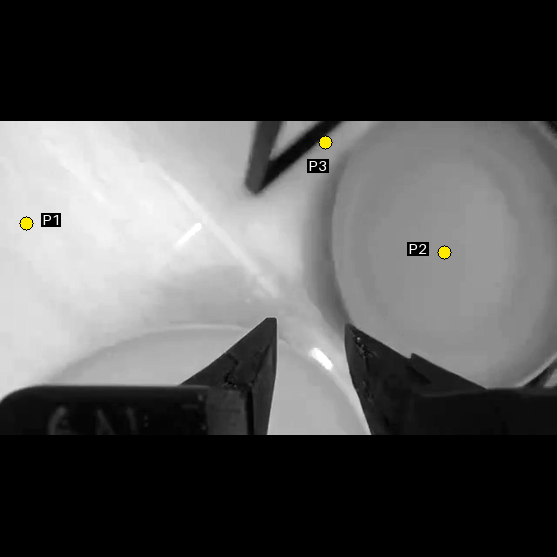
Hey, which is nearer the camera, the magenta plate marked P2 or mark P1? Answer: Mark P1.
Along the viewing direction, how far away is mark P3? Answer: 18.3 cm.
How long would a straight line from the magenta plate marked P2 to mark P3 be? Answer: 11.6 cm.
